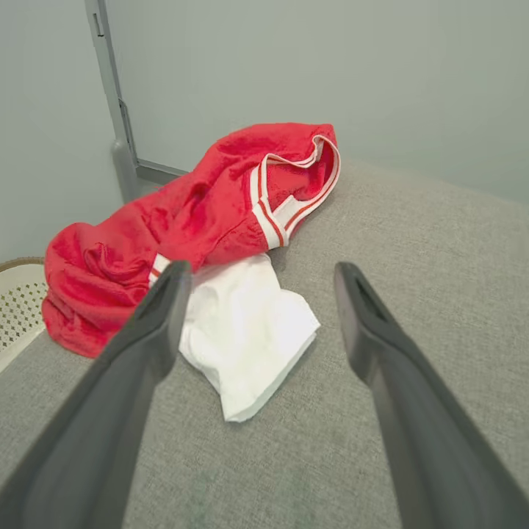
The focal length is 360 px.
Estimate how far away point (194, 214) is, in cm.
27.3
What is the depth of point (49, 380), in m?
0.229
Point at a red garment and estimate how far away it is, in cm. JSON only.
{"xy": [227, 211], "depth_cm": 26.0}
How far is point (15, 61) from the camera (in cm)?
51.2
